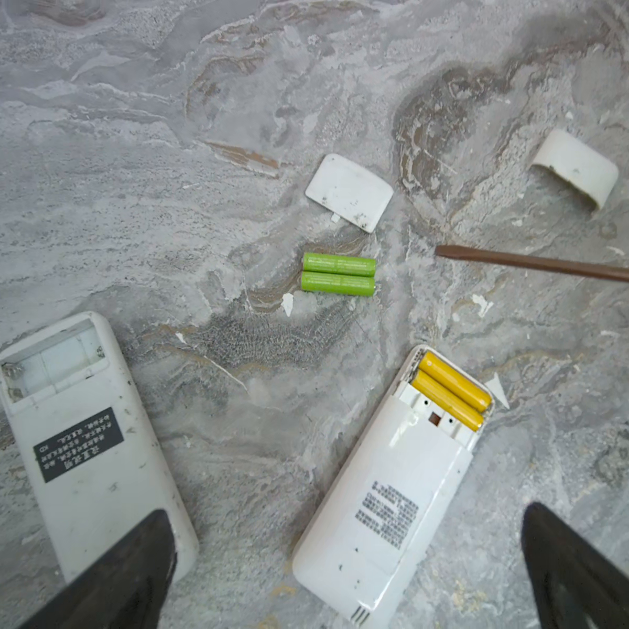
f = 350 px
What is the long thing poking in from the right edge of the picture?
It's a thin brown stick with a flattened tip, possibly wooden.
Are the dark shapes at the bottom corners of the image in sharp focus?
No, they look blurry compared with the surface behind them.
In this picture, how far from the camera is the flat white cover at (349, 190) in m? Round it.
About 0.22 metres
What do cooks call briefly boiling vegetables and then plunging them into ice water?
Blanching
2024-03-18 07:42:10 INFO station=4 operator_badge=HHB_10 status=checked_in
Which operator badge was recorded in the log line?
HHB_10
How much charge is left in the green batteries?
I can't tell how much charge they hold from a photo.
